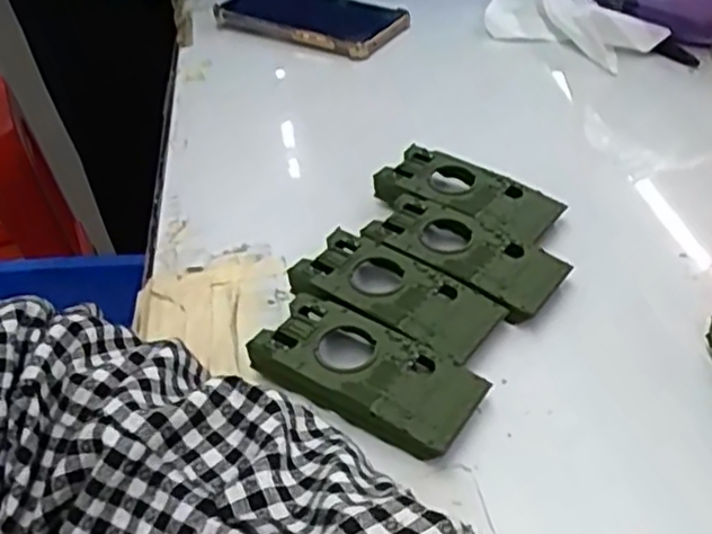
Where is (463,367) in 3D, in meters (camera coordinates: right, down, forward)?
(0.049, 0.046, 0.345)

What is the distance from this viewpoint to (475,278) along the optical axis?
0.382m

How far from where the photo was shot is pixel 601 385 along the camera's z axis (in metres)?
0.346

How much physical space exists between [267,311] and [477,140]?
1.211 ft

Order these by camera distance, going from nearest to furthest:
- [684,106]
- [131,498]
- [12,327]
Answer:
[131,498] → [12,327] → [684,106]

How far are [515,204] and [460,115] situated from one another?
0.274 metres

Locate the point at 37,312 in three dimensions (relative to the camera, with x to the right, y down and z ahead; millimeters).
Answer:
(-117, 17, 278)

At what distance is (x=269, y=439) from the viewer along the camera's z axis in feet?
0.758

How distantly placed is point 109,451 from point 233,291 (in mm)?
184

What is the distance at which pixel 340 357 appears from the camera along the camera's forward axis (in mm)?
367

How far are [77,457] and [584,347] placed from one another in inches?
9.25

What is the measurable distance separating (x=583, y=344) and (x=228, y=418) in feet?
0.628

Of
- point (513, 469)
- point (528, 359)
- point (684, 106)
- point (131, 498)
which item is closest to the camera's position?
point (131, 498)

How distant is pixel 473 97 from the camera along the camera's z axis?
671 millimetres

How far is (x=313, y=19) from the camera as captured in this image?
0.735 meters

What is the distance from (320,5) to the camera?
0.719 metres

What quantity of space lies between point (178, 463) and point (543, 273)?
0.220m

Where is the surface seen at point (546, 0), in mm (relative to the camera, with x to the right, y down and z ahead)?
(154, -215, 612)

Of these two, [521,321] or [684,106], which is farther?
[684,106]

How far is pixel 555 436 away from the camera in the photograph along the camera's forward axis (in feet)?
1.074

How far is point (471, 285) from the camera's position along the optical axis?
0.380 metres

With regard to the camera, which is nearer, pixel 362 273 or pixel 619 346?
pixel 619 346

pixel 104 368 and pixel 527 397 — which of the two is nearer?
pixel 104 368
